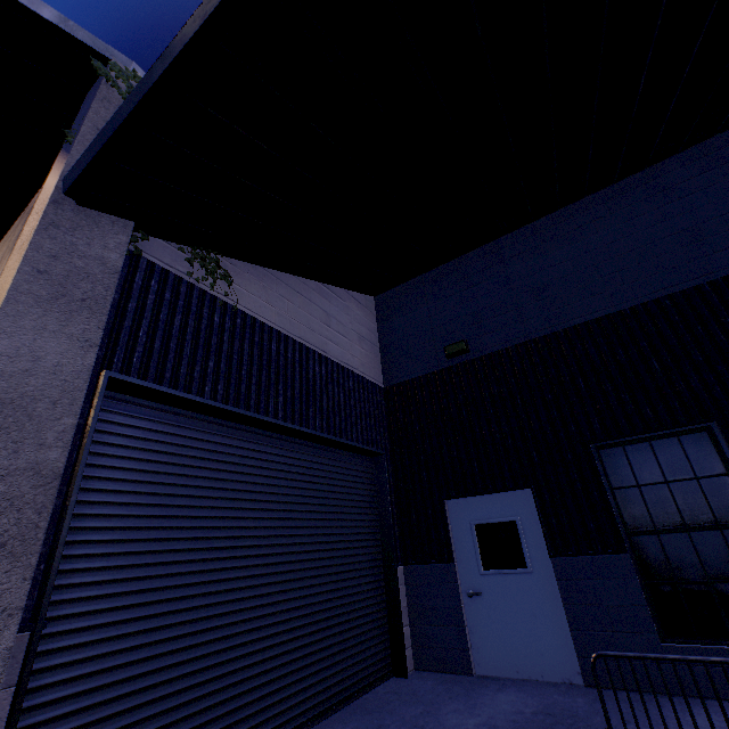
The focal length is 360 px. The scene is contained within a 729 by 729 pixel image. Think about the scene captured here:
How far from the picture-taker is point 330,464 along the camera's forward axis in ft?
20.0

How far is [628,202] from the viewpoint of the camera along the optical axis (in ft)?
21.3

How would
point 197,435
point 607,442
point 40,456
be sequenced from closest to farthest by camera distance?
point 40,456
point 197,435
point 607,442

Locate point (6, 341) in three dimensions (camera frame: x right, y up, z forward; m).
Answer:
(-2.71, 0.18, 2.76)

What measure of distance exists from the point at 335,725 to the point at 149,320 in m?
5.16

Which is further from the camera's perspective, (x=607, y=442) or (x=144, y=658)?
(x=607, y=442)

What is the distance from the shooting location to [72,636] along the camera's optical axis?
9.30ft

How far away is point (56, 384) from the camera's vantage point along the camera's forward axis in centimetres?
294

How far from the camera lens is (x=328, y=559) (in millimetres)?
5367

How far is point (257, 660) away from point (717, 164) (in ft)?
31.7

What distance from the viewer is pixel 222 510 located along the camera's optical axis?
13.8 feet

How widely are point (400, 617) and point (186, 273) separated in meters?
6.15

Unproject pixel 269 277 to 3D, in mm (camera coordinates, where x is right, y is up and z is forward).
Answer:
(-1561, 1430, 5980)

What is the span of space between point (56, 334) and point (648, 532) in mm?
7239

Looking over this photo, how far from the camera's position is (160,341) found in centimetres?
402

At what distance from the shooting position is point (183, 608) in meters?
3.55

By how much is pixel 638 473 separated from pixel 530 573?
7.15 feet

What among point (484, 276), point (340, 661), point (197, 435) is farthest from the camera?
point (484, 276)

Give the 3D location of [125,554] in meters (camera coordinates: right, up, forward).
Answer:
(-2.16, -1.71, 3.29)

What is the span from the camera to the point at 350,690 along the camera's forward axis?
494cm

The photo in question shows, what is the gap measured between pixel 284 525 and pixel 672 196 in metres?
8.09

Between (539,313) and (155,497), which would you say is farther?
(539,313)

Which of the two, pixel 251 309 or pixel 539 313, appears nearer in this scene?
pixel 251 309
